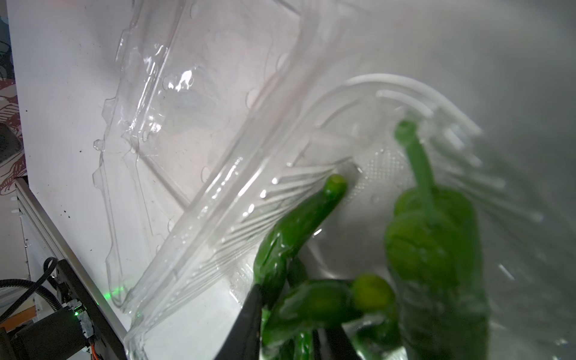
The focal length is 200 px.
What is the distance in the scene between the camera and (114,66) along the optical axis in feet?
0.514

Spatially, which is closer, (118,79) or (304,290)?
(304,290)

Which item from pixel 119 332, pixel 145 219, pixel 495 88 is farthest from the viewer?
pixel 119 332

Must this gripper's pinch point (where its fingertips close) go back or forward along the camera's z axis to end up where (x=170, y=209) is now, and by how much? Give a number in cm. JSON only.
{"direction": "forward", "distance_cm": 6.2}

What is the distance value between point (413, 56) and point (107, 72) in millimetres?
214

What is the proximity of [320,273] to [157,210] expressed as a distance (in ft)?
0.457

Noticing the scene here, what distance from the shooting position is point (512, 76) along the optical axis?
0.061 metres

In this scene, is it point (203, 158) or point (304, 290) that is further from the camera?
point (203, 158)

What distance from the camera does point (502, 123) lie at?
64 millimetres

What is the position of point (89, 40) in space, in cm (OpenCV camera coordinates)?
(-16.3, -10.7, 16.7)

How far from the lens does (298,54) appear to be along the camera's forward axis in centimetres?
8.9

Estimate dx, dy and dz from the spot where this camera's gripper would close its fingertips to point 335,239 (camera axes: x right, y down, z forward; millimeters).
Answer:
(24, -23, 4)

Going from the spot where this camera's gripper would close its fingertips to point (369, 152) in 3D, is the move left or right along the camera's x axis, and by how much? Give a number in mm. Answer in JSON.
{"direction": "right", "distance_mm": 34}

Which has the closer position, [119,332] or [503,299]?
[503,299]

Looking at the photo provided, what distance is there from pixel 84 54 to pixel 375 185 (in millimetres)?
253

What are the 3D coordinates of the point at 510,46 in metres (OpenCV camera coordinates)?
(0.068, -0.037, 0.060)

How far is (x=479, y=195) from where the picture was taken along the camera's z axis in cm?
7.1

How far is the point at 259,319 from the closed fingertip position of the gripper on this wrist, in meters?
0.022

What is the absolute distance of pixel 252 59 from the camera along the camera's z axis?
100mm

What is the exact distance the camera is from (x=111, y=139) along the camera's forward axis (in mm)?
180

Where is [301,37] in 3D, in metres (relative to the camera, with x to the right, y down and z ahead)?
(0.007, -0.056, 0.087)

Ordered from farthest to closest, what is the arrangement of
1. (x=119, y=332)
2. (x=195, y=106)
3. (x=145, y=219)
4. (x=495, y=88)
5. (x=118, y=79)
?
(x=119, y=332) → (x=145, y=219) → (x=118, y=79) → (x=195, y=106) → (x=495, y=88)

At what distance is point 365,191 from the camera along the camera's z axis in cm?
8.8

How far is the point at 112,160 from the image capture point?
0.186 metres

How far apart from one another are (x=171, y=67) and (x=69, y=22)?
5.54 inches

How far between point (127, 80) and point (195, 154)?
84 millimetres

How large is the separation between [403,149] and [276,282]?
74 millimetres
